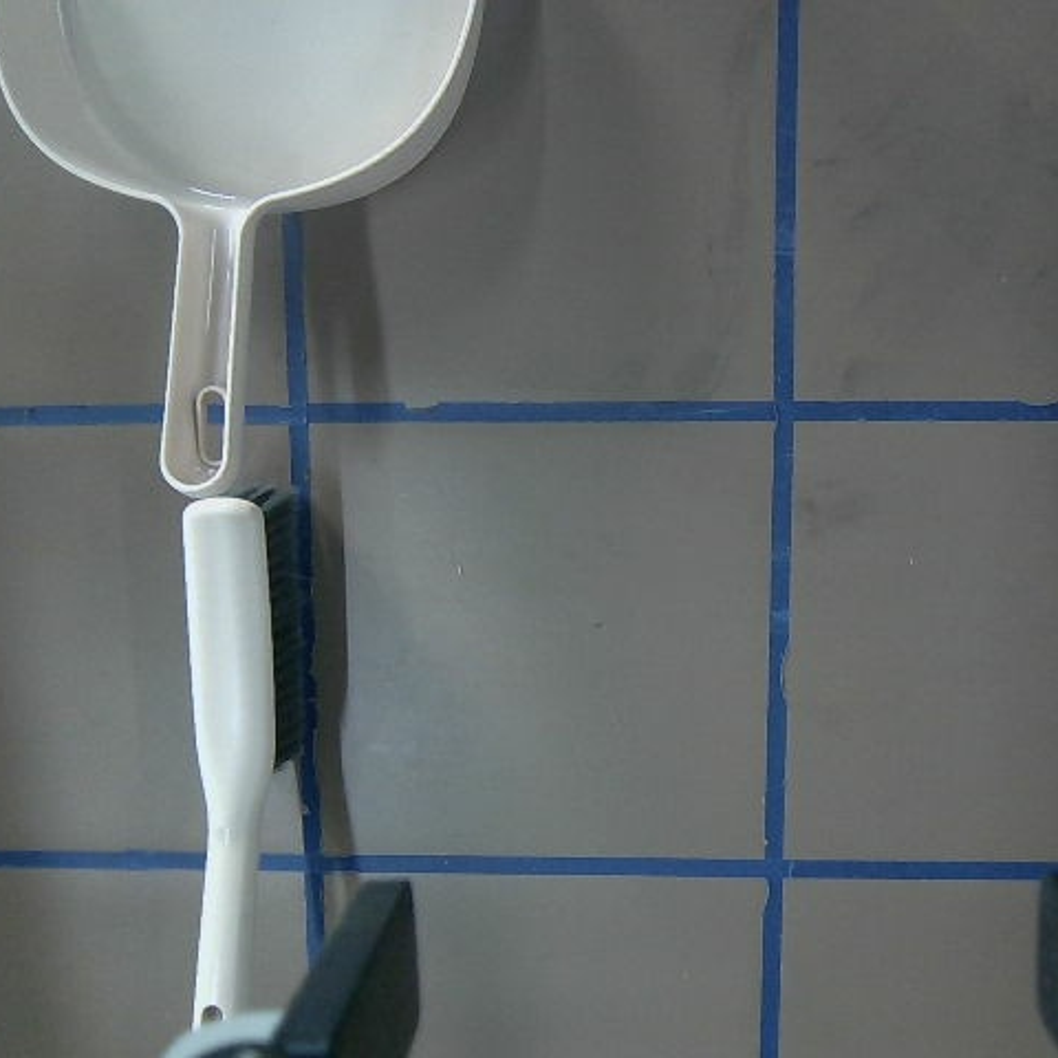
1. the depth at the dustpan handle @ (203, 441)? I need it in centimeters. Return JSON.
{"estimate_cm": 47.9}
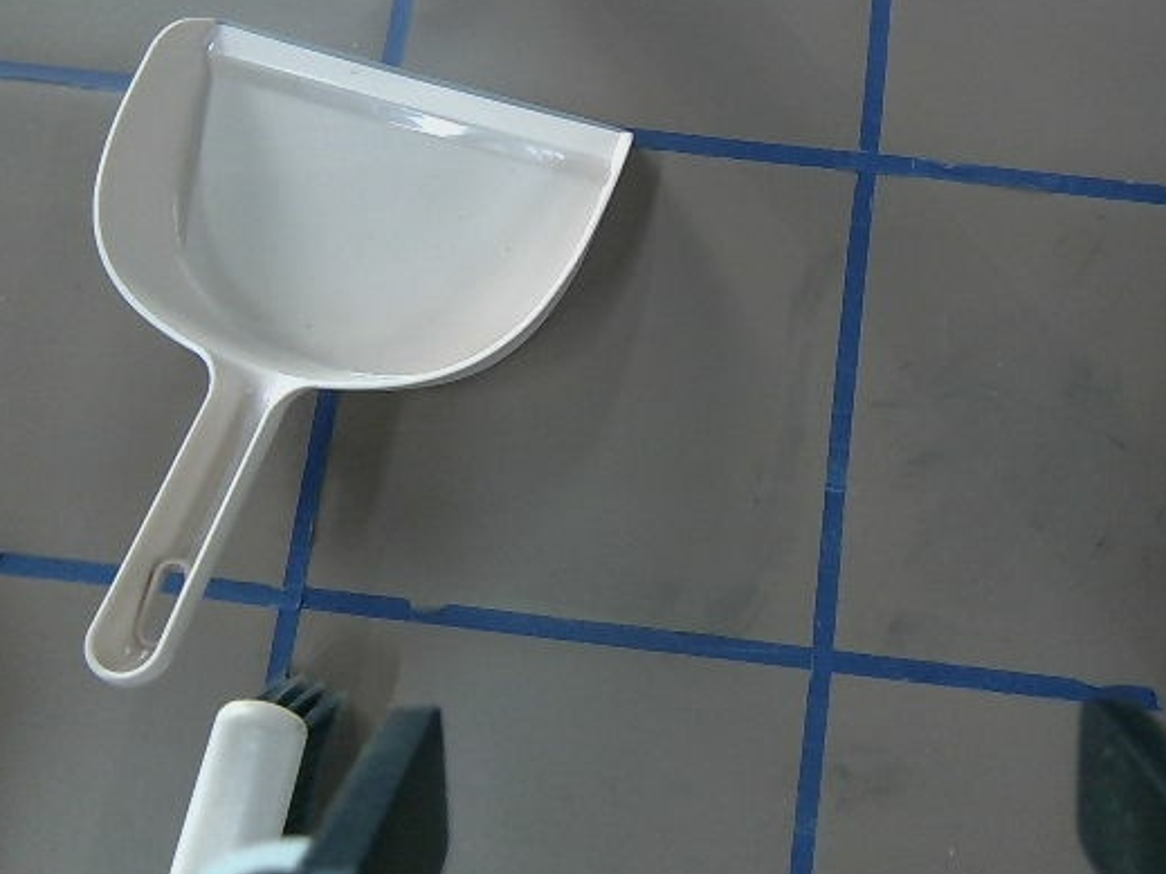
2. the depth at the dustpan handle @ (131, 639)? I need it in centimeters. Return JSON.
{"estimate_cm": 40.7}
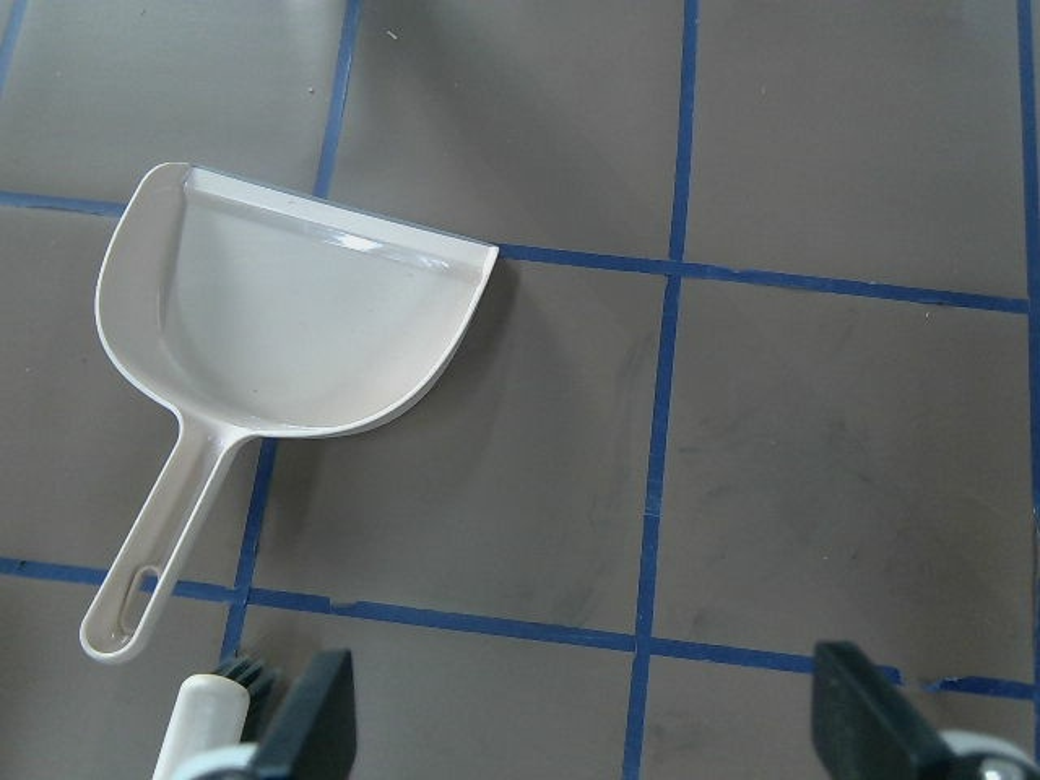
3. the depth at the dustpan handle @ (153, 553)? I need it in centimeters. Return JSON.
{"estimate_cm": 41.3}
